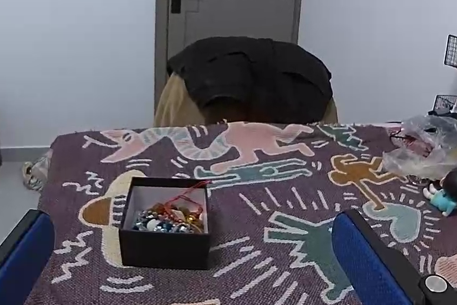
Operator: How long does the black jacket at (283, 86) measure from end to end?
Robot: I'd say 49.3 centimeters.
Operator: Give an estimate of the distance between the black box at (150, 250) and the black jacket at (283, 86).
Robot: It's about 68.5 centimeters.
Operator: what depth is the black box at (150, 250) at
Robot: The depth is 35.8 centimeters.
